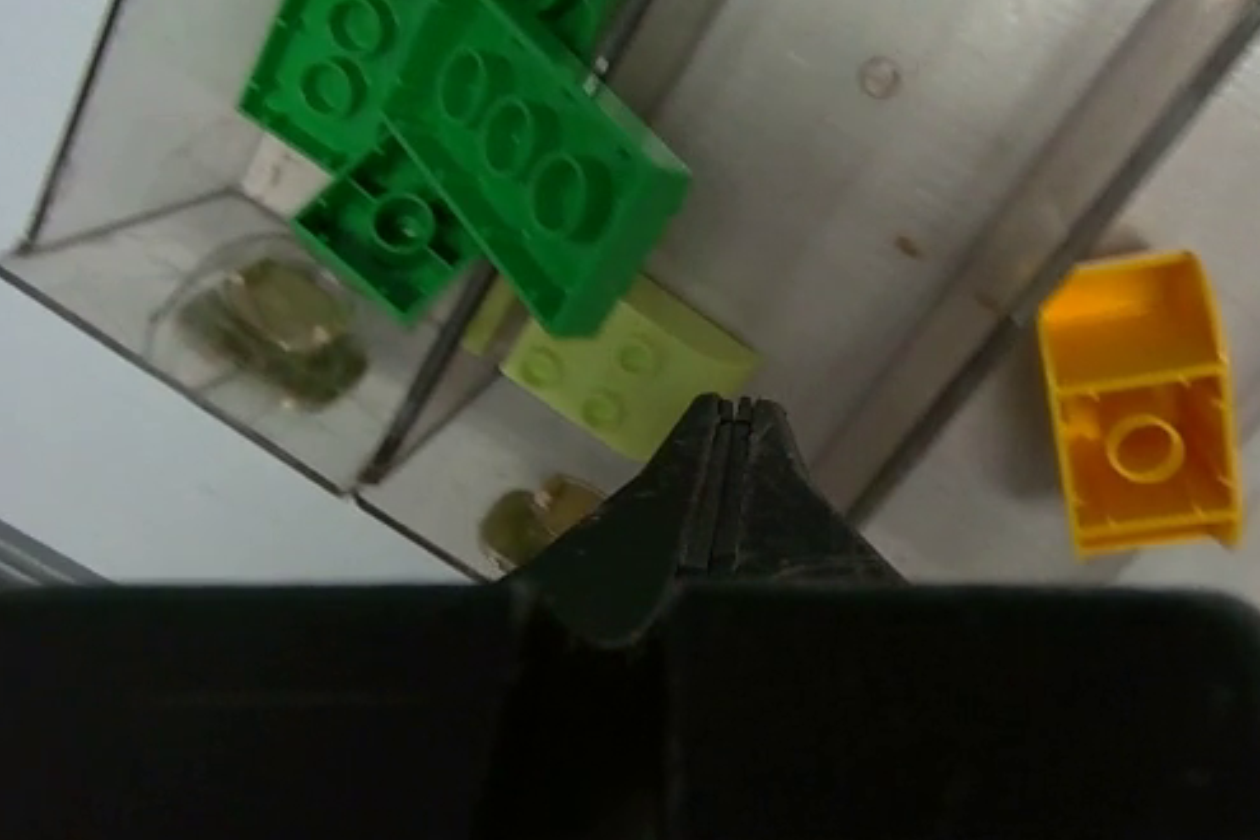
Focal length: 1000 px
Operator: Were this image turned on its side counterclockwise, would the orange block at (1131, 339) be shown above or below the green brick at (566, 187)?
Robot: Above.
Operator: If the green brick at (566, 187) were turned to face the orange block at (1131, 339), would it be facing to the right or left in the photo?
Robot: Right.
